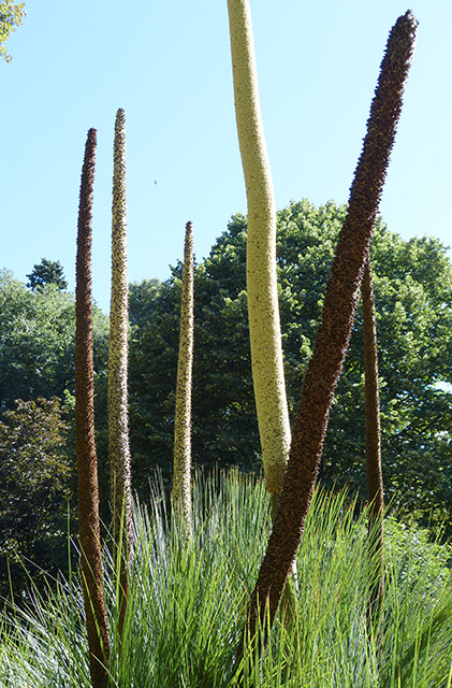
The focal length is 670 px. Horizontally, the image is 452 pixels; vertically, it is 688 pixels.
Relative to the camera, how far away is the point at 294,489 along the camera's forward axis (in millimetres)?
2621

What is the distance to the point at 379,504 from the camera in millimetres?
5273

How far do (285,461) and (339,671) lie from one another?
1.60 meters

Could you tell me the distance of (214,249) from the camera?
2006cm

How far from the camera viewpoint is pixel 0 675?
3.81 metres

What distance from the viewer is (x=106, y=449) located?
18.6 metres

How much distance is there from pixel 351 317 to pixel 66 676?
7.40 ft

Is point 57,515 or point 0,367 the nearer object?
point 57,515

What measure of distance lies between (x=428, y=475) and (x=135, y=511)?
1214 centimetres

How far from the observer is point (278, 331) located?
397cm

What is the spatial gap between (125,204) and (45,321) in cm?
3354

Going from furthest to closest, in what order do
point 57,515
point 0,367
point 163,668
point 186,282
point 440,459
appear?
point 0,367
point 57,515
point 440,459
point 186,282
point 163,668

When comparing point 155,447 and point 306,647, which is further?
point 155,447

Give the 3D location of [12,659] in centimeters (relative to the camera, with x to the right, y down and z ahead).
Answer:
(-133, 196, 419)

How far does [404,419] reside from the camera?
57.4 ft

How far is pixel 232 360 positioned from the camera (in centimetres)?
1733

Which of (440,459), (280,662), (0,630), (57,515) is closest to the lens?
(280,662)

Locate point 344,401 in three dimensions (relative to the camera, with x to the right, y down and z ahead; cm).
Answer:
(282, 137, 1608)

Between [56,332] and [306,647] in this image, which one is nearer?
[306,647]

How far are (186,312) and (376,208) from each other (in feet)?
13.6

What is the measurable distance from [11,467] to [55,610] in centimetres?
1910

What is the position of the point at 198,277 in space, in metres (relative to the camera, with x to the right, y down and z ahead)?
(-0.78, -1.84, 18.69)

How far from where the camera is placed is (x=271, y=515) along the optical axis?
4219mm
